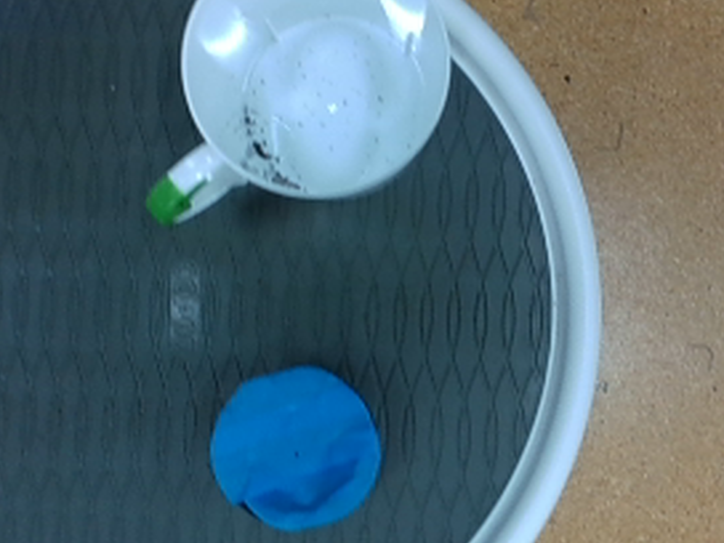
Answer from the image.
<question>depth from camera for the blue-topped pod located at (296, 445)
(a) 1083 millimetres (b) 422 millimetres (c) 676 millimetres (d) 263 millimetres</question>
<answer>d</answer>
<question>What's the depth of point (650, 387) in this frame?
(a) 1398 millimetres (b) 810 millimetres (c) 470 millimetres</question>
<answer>c</answer>
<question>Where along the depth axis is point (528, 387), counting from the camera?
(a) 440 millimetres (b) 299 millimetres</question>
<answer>b</answer>
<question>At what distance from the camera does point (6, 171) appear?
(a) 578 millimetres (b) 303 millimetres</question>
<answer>b</answer>
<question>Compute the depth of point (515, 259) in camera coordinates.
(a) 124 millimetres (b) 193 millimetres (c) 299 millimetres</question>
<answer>c</answer>
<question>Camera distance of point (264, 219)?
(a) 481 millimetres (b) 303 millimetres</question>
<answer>b</answer>
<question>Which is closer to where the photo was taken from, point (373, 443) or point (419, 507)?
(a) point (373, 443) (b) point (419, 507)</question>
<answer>a</answer>
